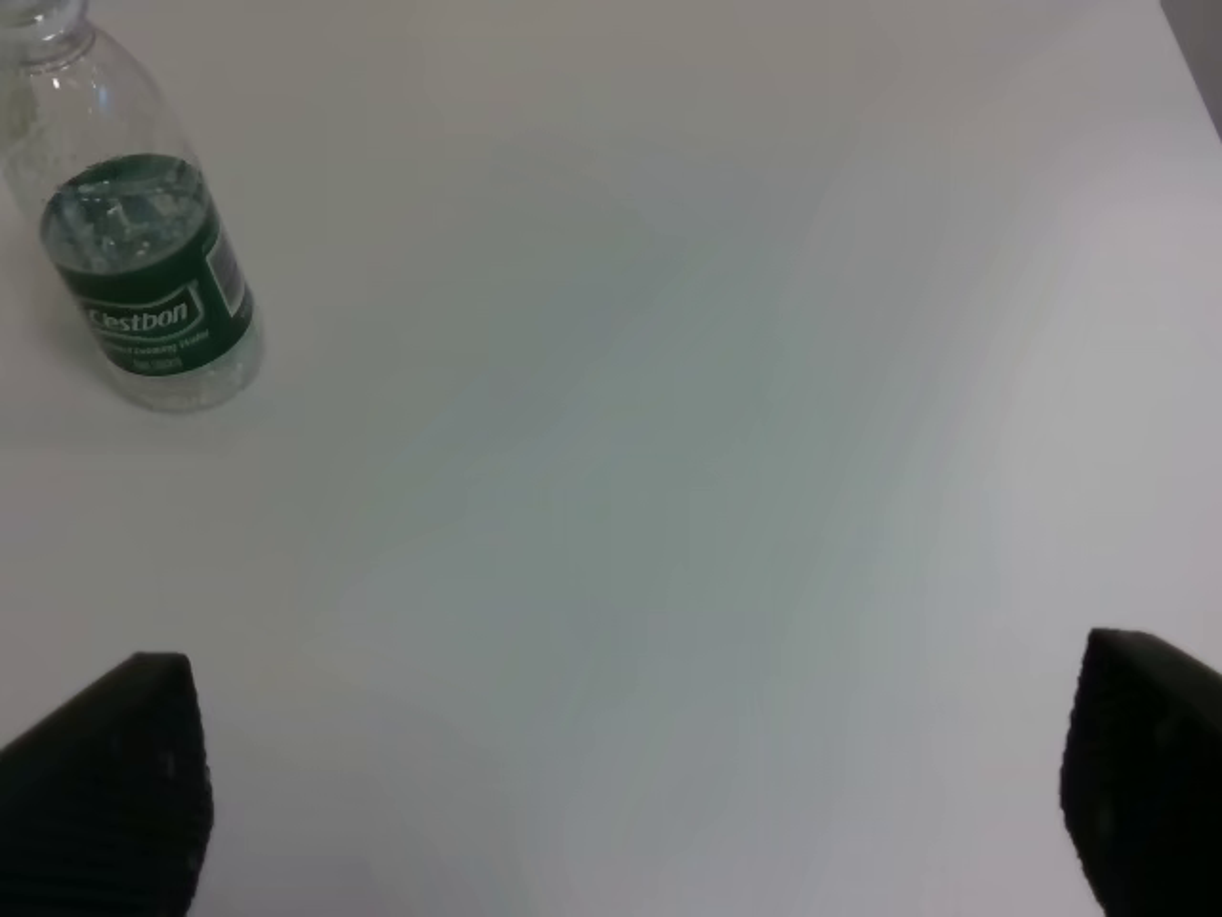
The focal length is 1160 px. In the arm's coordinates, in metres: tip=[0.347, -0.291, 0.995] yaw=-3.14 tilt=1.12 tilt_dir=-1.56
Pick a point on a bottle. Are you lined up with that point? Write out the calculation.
Bottle: pixel (146, 268)
Going straight down, the gripper lands: below the picture
Error right in the picture ≈ -0.141 m
Error up in the picture ≈ 0.228 m
Picture right, in the arm's axes = (cos(yaw), sin(yaw)) = (cos(-3.14), sin(-3.14)) = (-1.000, -0.002)
Picture up, in the arm's axes = (-sin(yaw), cos(yaw)) = (0.002, -1.000)
Move = error right × picture right + error up × picture up = -0.141 × (-1.000, -0.002) + 0.228 × (0.002, -1.000) = (0.141, -0.228) m
Goal = tip + move = (0.347, -0.291) + (0.141, -0.228) = (0.488, -0.519) m
Distance to move = √(0.141² + (-0.228)²) = 0.268 m
Lined up (within 0.02 m)? 0.268 ≥ 0.02, so no
